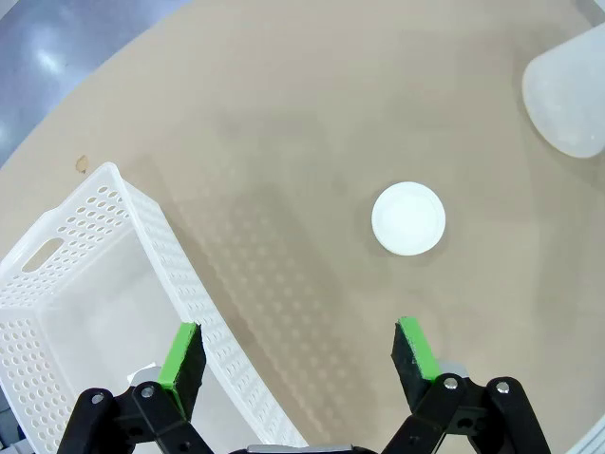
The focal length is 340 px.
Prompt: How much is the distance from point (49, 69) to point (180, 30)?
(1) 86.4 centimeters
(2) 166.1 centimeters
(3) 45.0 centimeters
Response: (2)

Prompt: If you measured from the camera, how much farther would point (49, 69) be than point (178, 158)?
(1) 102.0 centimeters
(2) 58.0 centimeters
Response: (1)

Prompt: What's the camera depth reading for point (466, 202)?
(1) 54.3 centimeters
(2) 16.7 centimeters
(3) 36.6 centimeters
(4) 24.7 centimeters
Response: (4)

